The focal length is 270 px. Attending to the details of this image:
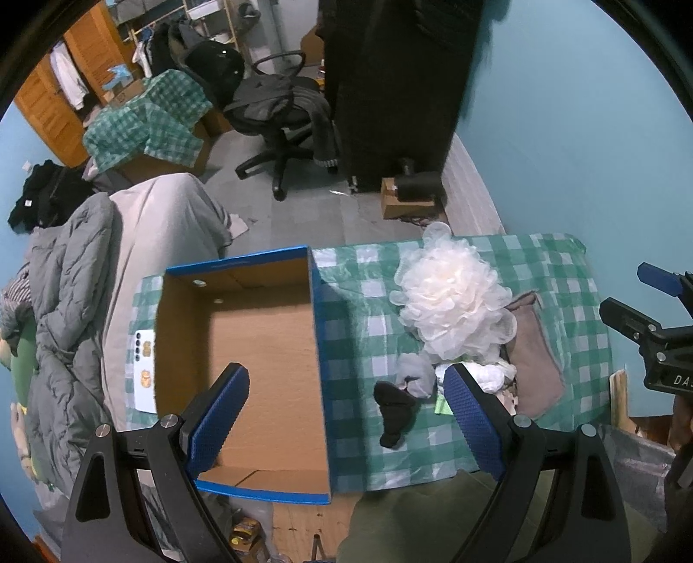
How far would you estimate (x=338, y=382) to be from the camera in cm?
35.9

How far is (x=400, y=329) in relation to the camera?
38.1 centimetres

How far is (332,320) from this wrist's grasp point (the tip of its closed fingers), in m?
0.26

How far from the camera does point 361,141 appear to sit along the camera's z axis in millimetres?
941

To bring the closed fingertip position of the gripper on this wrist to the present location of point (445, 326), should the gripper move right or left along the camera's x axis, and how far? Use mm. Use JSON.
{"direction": "right", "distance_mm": 122}

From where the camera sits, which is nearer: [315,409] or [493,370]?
[493,370]

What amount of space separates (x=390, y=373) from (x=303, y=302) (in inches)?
6.65

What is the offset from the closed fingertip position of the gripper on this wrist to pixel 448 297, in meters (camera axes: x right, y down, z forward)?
(0.122, -0.027, 0.157)

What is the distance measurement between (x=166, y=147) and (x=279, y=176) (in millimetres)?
673

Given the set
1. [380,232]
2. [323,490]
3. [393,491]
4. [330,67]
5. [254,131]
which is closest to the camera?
[323,490]

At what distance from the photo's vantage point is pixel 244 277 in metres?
0.38

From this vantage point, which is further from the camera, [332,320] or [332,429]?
[332,320]

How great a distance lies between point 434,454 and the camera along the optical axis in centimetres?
31.2

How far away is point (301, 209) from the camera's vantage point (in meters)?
1.29

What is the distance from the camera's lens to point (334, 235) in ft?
4.02

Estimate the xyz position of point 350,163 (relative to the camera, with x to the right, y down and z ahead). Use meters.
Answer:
(0.034, -0.566, 1.084)

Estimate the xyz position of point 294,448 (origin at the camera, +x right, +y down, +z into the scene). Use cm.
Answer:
(-7.0, 22.8, 32.9)

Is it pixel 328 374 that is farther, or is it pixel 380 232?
pixel 380 232

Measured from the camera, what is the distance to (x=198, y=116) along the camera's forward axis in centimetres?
122.8

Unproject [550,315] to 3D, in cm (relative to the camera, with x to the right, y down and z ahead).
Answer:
(37.7, 4.5, 36.7)

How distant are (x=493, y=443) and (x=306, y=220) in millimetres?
1282

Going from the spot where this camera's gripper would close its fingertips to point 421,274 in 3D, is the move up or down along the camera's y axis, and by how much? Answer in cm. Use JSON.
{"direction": "up", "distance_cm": 5.5}

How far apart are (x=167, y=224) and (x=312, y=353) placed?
0.82m

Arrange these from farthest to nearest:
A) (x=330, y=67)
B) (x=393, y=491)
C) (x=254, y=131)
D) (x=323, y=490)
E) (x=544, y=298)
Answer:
(x=254, y=131) → (x=330, y=67) → (x=544, y=298) → (x=393, y=491) → (x=323, y=490)

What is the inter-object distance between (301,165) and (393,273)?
49.05 inches

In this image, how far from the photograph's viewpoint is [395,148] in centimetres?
98.4

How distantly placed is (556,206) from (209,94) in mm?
1222
